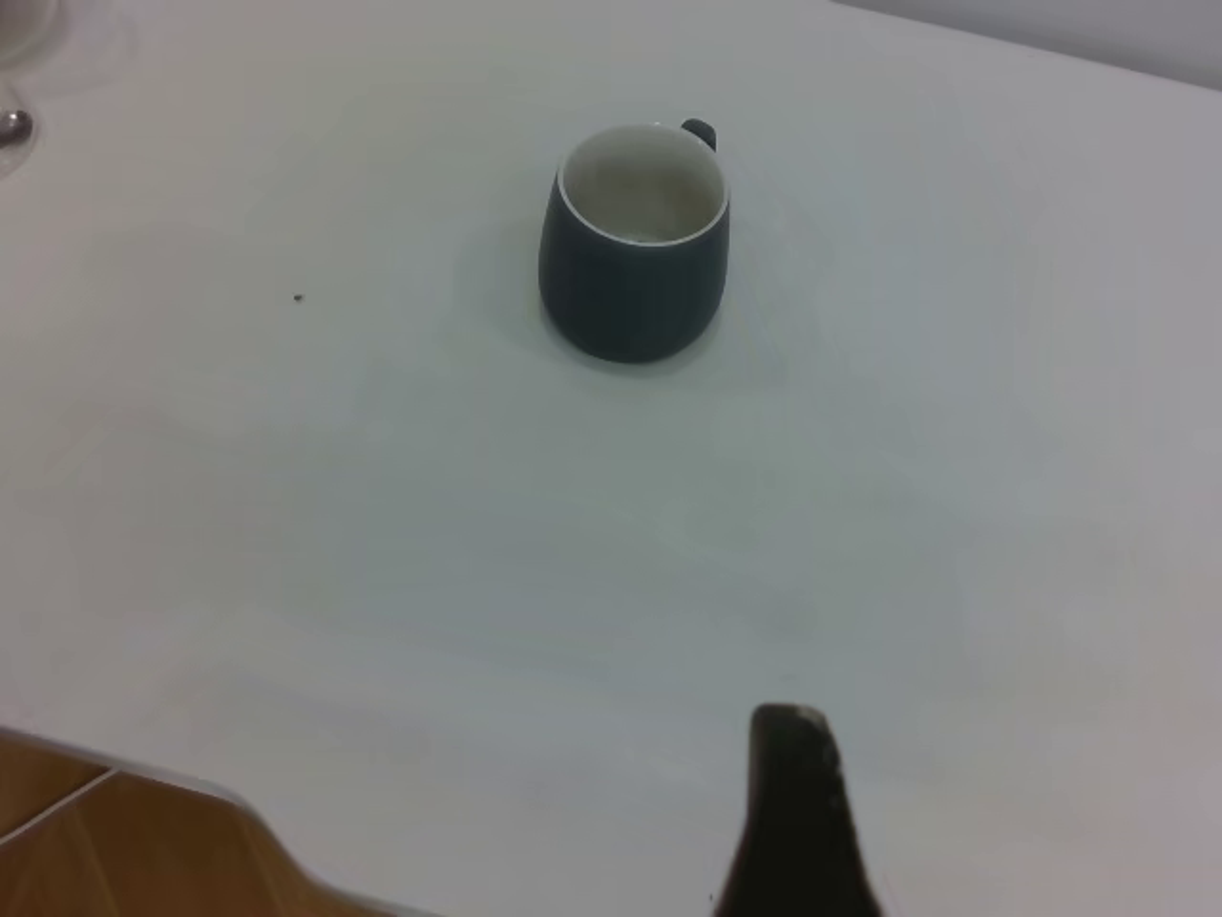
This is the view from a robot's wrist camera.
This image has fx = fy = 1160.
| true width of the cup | 3.5 inches |
